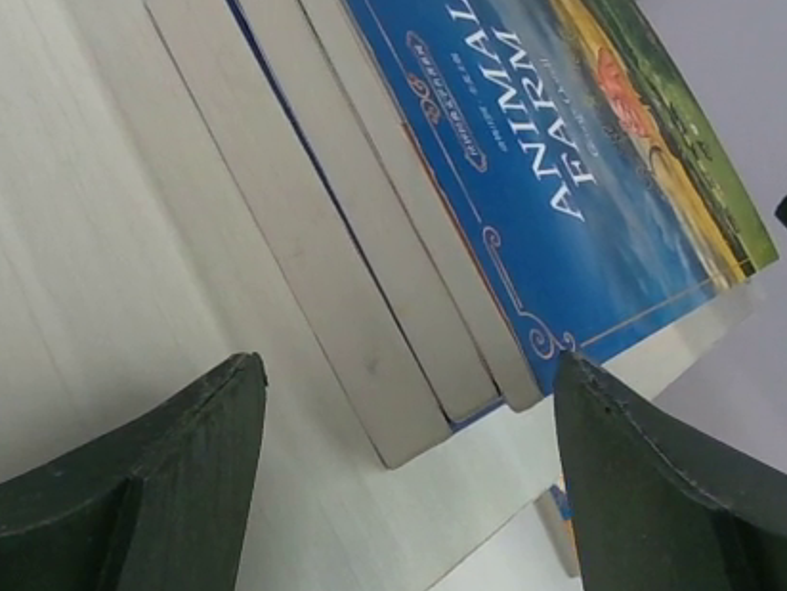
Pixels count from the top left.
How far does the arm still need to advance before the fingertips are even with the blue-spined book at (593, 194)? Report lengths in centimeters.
7.5 cm forward.

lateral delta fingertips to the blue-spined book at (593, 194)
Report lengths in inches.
Should be 2.1 in to the right.

